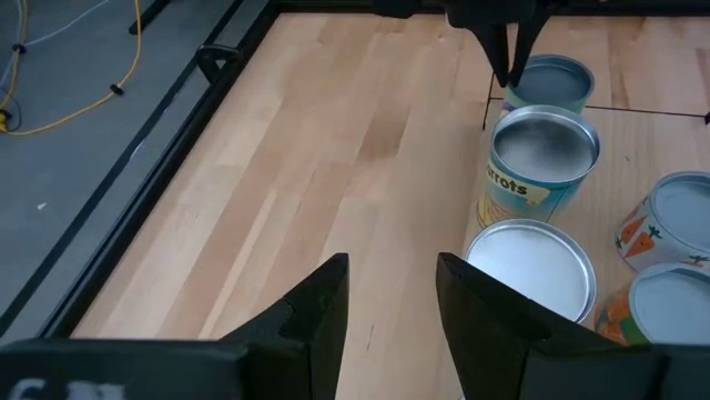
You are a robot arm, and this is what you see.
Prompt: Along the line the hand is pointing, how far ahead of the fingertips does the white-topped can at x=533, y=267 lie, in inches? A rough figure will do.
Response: That'd be 3 in.

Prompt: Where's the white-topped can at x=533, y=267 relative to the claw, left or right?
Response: I'd say right.

